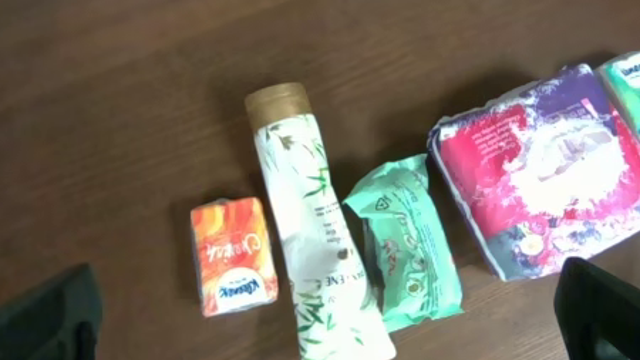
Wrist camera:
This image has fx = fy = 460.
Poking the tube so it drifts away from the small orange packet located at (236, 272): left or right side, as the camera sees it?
left

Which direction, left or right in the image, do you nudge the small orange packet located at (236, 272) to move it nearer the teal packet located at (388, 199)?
right

